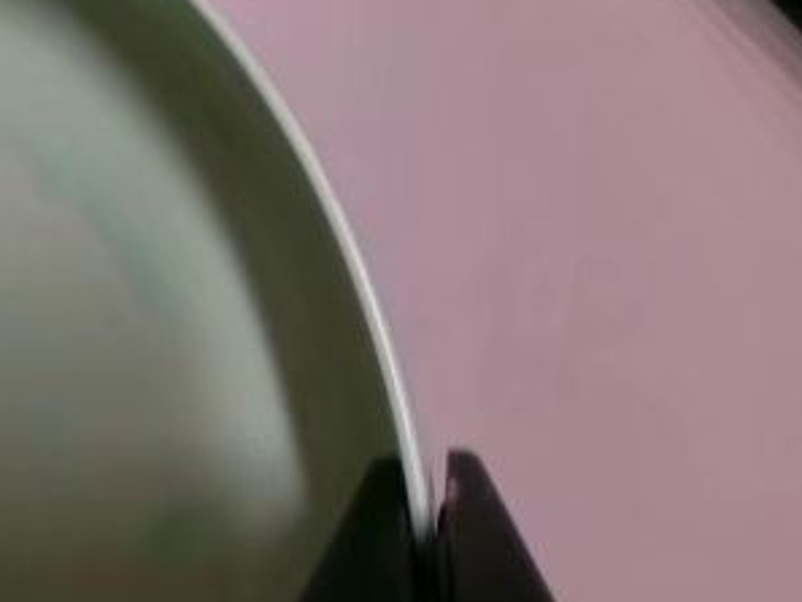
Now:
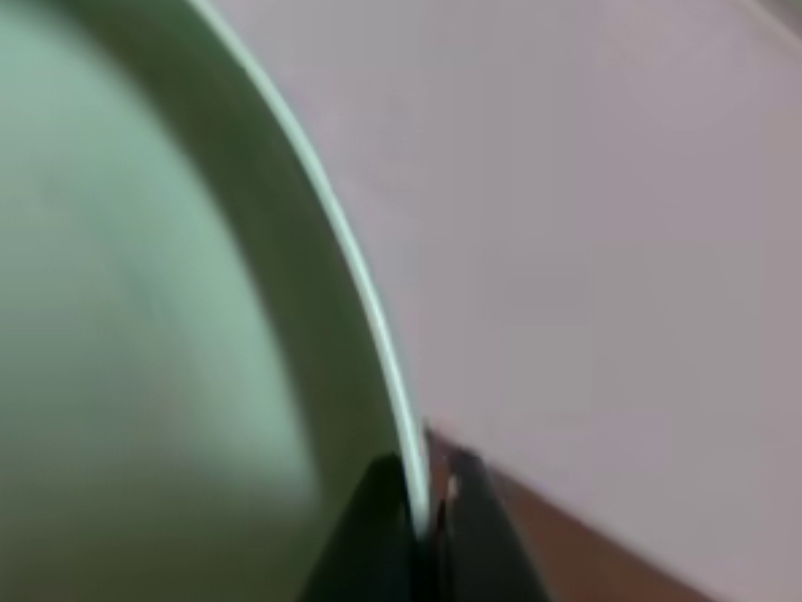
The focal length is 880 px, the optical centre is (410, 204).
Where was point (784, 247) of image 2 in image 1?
[790, 353]
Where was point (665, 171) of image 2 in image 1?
[677, 260]
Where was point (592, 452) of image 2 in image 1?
[566, 541]
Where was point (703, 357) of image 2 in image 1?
[693, 457]
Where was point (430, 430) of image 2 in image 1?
hidden
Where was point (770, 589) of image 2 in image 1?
out of view
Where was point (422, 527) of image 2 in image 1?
on the gripper
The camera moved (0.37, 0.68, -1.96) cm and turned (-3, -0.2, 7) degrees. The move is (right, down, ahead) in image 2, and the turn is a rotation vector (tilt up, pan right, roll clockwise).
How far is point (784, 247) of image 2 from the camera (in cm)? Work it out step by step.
Match in image 1: (790, 353)
Lens distortion: small
Corrected for the turn = (790, 353) rotated by (3, 0.2, -7) degrees = (804, 259)
Parallax in x = 804 − 784 = 20 px
Pixels from centre = 804 − 410 = 394 px
Depth = (focal length × move right − pixels from centre × move ahead) / parallax = (880 × 0.37 − 394 × (-1.96)) / 20 = (325.6 − (-772.24)) / 20 = 1097.84 / 20 = 54.9 cm
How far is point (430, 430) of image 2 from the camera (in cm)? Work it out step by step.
Match in image 1: hidden, so can't triangulate
Depth ≈ 63.8 cm
